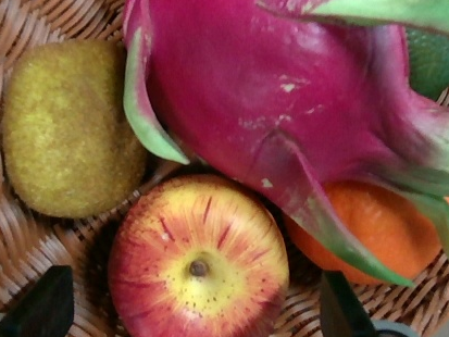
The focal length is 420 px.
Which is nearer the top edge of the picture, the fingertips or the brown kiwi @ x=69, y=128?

the brown kiwi @ x=69, y=128

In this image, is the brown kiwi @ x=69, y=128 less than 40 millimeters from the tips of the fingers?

no

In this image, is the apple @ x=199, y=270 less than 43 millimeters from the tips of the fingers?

yes

